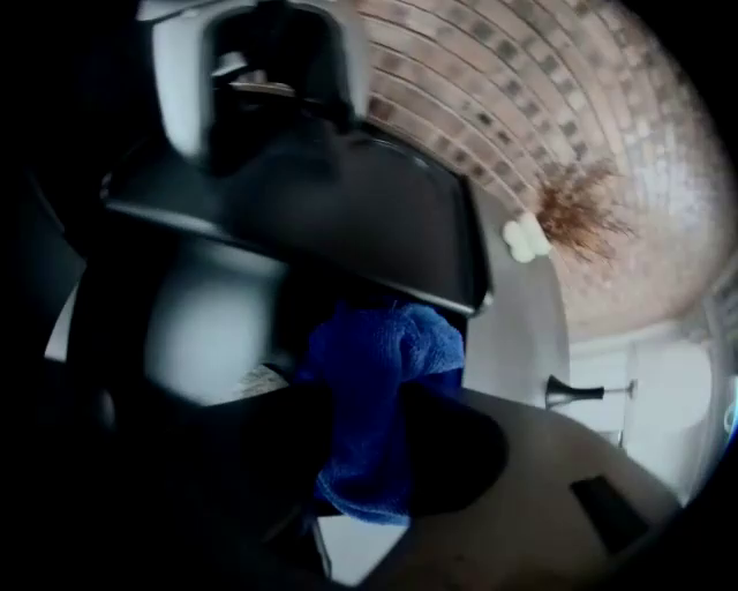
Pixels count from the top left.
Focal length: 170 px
hey which is further back, the spot at (407, 278) or the bunched blue cloth located at (379, 358)
Answer: the spot at (407, 278)
At what distance from the camera does the tray located at (310, 195) appear?
Answer: about 7.8 centimeters
Say how much deeper the spot at (431, 201) sits than the spot at (308, 239).
Answer: about 5.3 centimeters
Range to the spot at (409, 284)?
Answer: about 9.9 centimeters
At what distance from the camera does the spot at (462, 161) appear?
Answer: about 41.0 centimeters
